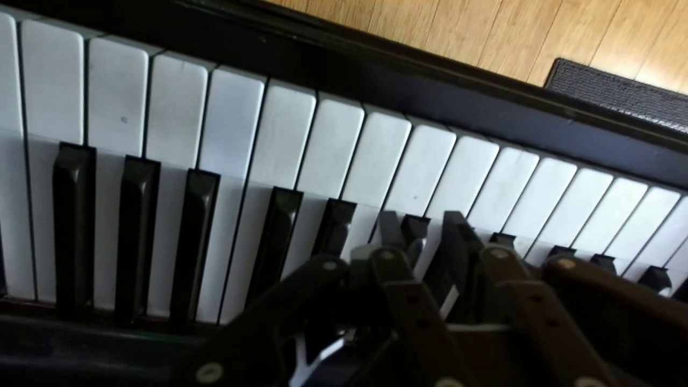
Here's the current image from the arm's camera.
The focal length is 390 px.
camera to point (115,293) distance pls
In millimetres, please.
209 millimetres
Say the depth of point (33,333). In millimetres, please.
201 millimetres
How far does point (86,325) lie from the point of view of this shot, in millimetres?
211 millimetres
Depth estimate for point (169,57), please. In millimetres, please.
163 millimetres
Find the depth of point (316,111). In millimetres, please.
179 millimetres
Depth of point (119,216) from the viewer, in millimetres?
183 millimetres
How far from the camera would you say point (177,25) is, in millimetres?
174 millimetres
